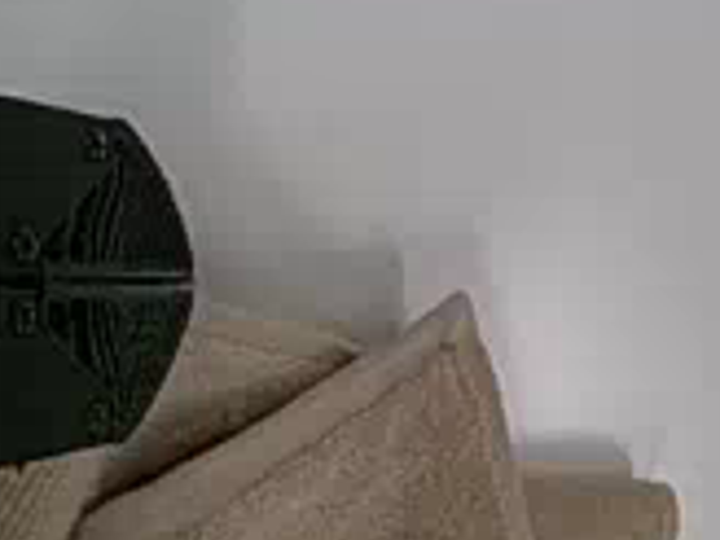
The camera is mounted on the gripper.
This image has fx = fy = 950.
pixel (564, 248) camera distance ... 320 millimetres
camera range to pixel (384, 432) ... 292 millimetres
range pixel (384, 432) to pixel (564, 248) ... 89 millimetres
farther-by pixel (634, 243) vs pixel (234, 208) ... 65 millimetres
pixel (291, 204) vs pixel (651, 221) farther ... Pixel (651, 221)
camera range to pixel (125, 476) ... 280 millimetres
